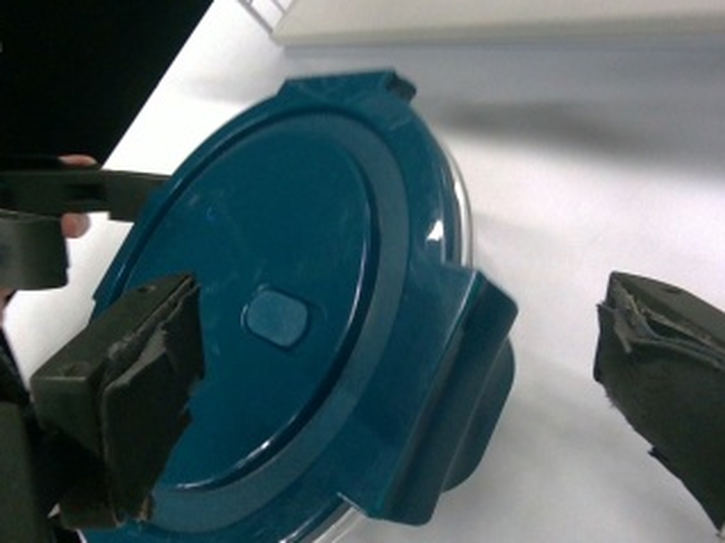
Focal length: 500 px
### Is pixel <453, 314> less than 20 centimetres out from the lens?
Yes.

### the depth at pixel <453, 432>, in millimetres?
97

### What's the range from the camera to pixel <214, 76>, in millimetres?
377

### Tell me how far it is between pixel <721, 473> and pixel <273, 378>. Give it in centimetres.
8.7

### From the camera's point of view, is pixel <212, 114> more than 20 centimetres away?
Yes.

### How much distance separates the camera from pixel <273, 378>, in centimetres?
11.9

